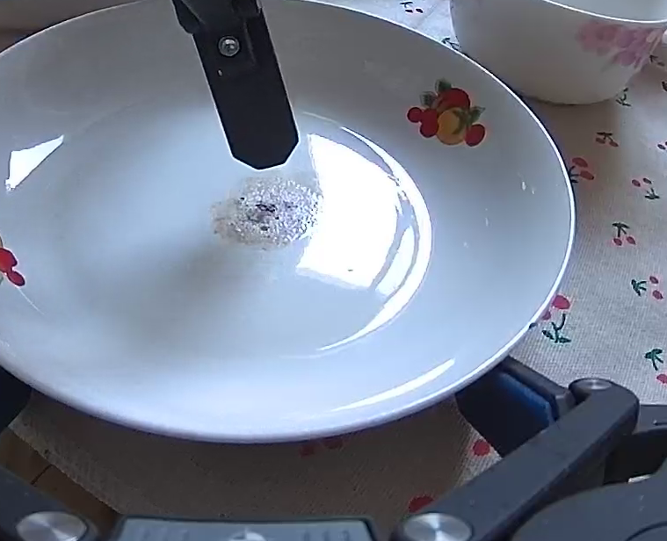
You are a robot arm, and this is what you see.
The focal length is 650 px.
Query: Assess if point [401, 363] is at a larger distance from the camera than point [320, 216].
[A] Yes
[B] No
Result: [B]
Query: I'm trying to figure out if point [164, 506] or point [402, 164] is closer to the camera. Which?
[A] point [402, 164]
[B] point [164, 506]
Result: [B]
Query: What's the distance from my viewpoint to point [371, 126]?
[A] 16.3 inches
[B] 8.0 inches
Result: [B]
Query: If I'm looking through this camera, how far away is point [84, 151]?
[A] 50.9 inches
[B] 7.1 inches
[C] 26.4 inches
[D] 13.7 inches
Result: [B]
Query: how far away is point [20, 48] from the camera in this shot
[A] 27.3 inches
[B] 13.7 inches
[C] 6.9 inches
[D] 54.4 inches
Result: [C]
